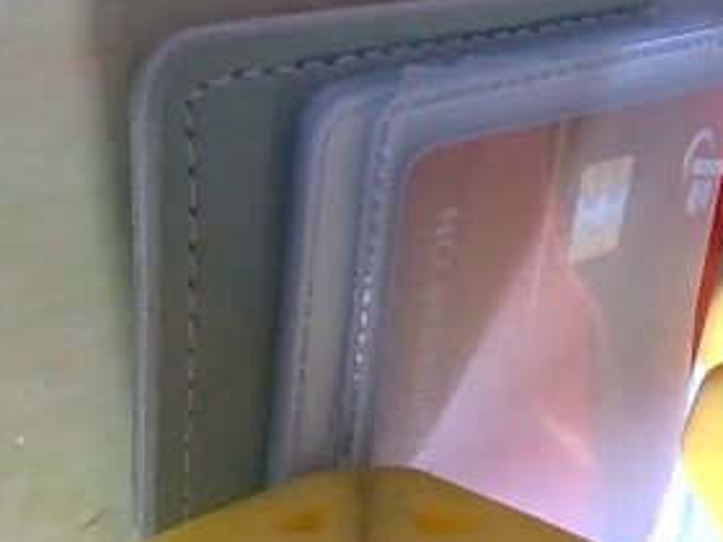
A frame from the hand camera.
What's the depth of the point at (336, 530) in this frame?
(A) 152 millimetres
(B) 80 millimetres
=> (B)
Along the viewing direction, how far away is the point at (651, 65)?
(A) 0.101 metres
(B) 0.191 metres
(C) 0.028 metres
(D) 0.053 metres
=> (A)
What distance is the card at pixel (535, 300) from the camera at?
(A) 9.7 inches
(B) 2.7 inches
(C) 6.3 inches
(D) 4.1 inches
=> (D)
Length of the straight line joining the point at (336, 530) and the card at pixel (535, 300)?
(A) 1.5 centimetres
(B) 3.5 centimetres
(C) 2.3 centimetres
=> (B)
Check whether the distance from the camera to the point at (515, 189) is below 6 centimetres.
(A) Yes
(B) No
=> (B)
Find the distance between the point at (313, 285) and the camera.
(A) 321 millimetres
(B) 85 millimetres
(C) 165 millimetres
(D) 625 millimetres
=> (B)
